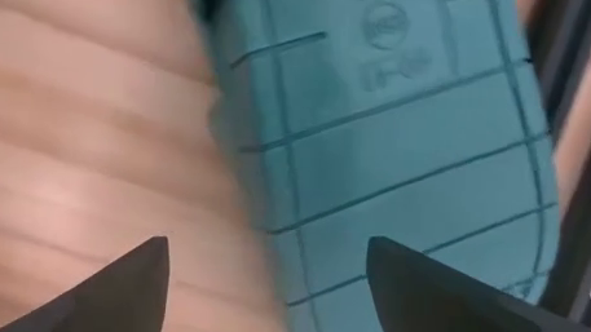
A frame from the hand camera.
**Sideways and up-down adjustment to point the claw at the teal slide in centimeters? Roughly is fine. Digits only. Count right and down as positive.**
+3, -2

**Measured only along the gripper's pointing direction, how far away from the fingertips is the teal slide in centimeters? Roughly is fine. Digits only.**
3

